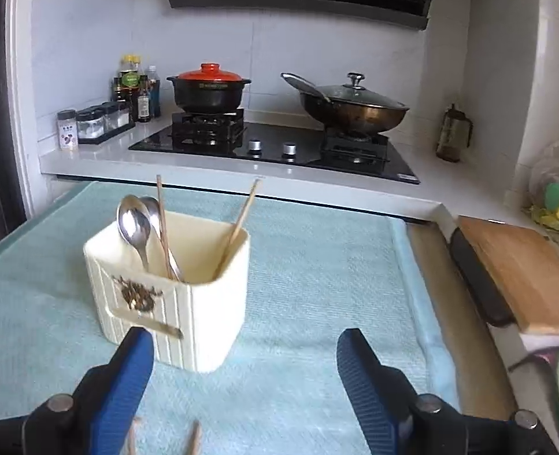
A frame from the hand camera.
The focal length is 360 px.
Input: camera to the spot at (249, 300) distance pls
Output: 48.6 centimetres
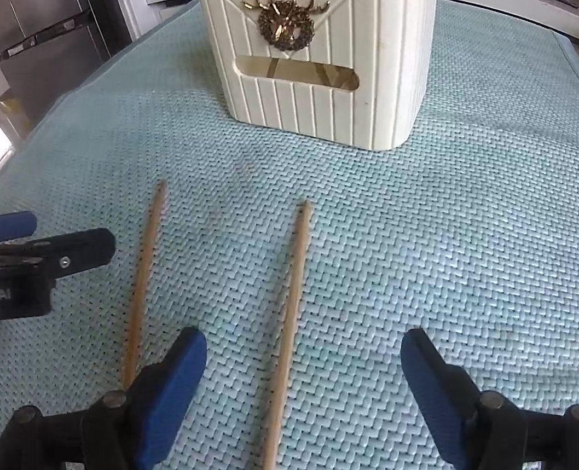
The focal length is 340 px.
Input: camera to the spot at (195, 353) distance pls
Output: 10.1 centimetres
